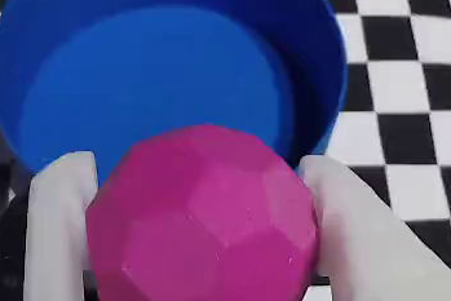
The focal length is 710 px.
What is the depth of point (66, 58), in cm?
23.7
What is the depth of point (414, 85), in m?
0.245
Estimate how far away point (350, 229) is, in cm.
9.4
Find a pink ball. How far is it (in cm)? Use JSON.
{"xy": [203, 251], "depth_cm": 9.2}
